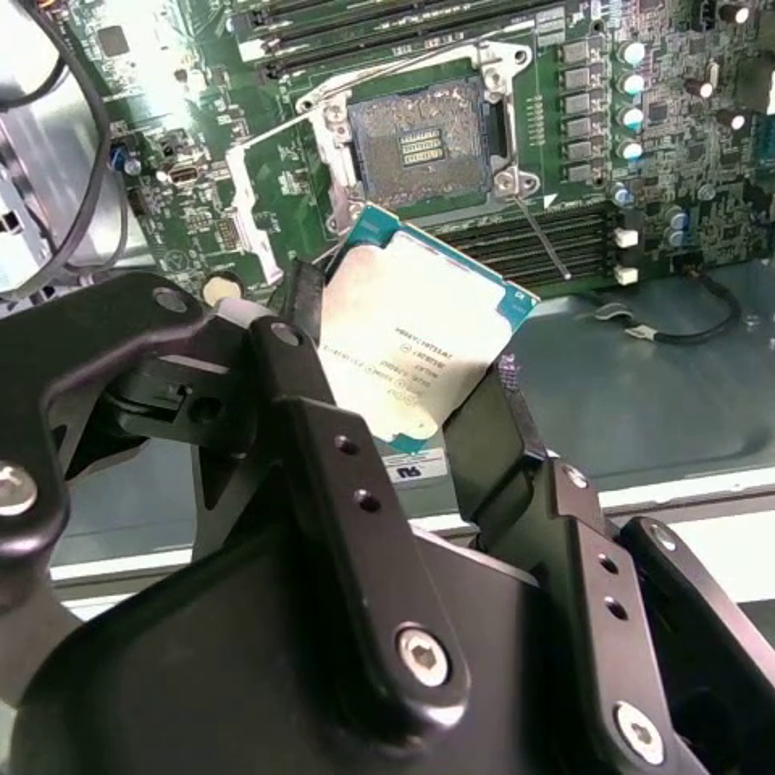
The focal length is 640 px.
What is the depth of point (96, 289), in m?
0.097
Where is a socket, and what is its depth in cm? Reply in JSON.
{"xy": [420, 139], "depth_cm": 28.9}
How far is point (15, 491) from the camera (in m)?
0.063
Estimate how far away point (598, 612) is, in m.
0.083
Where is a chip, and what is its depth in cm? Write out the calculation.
Location: (414, 349)
Edge pixels: (323, 289), (478, 379)
Apparent span = √((478 − 323)² + (379 − 289)²) = 179 px
Real span ≈ 4.2 cm
Depth = focal length × real span / apparent span = 640 × 4.2 / 179 = 15.0 cm
